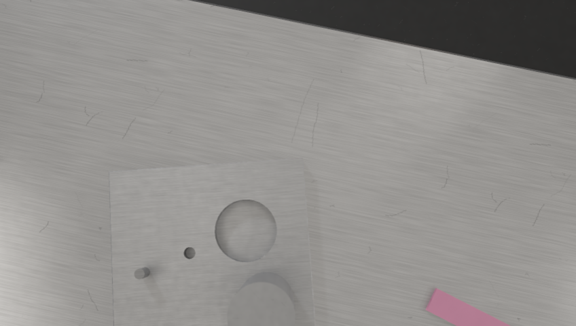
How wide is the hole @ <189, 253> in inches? 0.3 inches
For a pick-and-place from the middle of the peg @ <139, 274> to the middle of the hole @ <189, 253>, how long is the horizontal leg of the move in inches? 1.2 inches
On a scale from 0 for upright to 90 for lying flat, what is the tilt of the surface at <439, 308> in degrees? 90°
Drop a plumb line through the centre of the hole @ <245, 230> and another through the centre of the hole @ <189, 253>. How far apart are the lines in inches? 1.5 inches
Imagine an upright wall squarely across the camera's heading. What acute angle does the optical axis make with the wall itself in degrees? 7°
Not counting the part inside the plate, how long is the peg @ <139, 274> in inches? 0.5 inches
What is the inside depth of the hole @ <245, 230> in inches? 0.3 inches
